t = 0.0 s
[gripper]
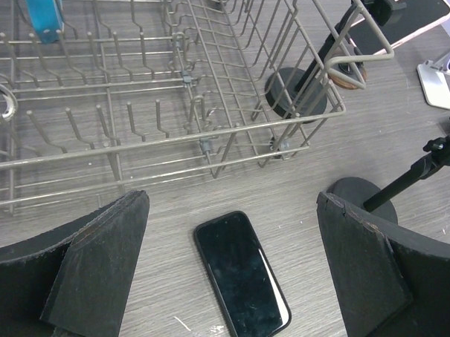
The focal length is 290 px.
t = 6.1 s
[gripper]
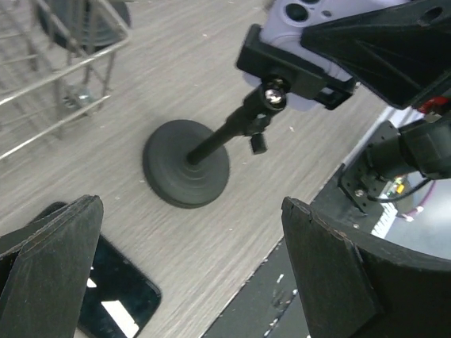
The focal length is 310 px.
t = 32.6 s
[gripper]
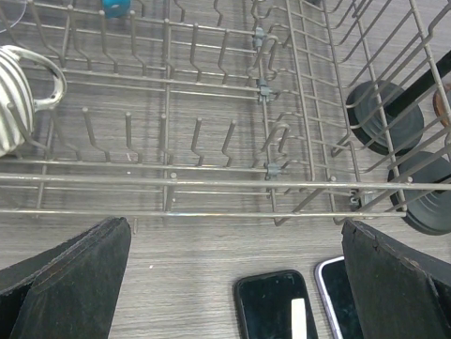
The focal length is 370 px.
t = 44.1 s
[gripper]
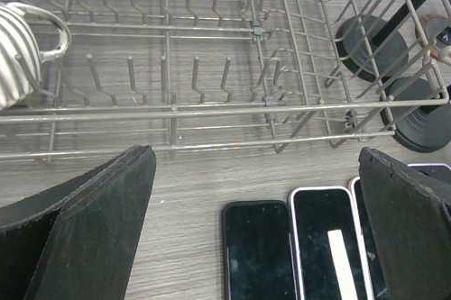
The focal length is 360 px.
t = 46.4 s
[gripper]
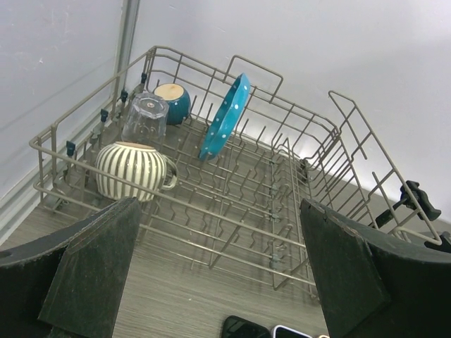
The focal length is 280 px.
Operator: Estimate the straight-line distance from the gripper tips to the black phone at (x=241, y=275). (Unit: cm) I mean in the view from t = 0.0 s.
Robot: 23.6 cm
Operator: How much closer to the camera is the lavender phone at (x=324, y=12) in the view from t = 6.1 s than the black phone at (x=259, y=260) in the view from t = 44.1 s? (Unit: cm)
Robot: 17.1 cm
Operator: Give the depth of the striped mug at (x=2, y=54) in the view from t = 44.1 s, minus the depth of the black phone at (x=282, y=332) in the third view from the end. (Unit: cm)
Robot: -9.4 cm
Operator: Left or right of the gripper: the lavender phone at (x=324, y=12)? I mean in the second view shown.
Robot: right
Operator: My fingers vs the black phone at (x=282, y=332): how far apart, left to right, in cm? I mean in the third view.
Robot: right: 4.1 cm
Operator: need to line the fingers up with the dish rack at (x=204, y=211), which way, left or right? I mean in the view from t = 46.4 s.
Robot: left
